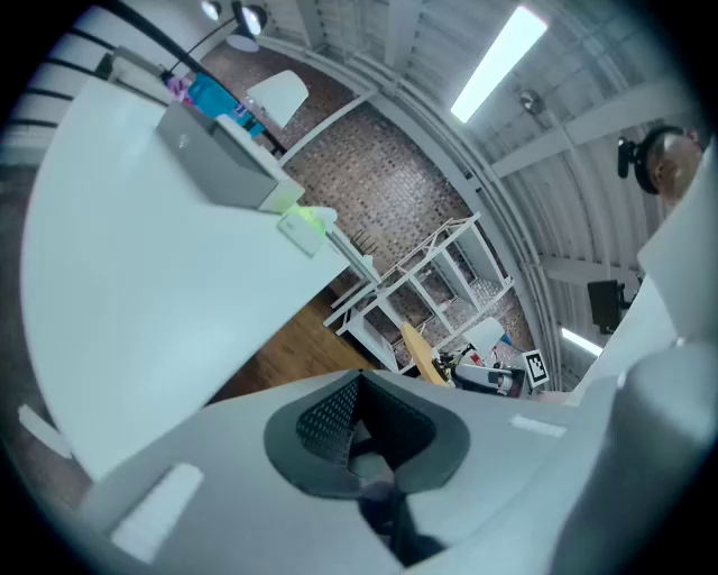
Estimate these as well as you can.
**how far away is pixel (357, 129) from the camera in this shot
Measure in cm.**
202.6 cm

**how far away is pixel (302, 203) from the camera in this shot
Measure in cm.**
226.3 cm

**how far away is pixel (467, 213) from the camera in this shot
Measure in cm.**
225.2 cm

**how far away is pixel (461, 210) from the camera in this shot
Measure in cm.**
224.6 cm

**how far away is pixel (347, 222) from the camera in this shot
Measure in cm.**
231.9 cm

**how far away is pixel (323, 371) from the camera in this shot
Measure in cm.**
131.5 cm

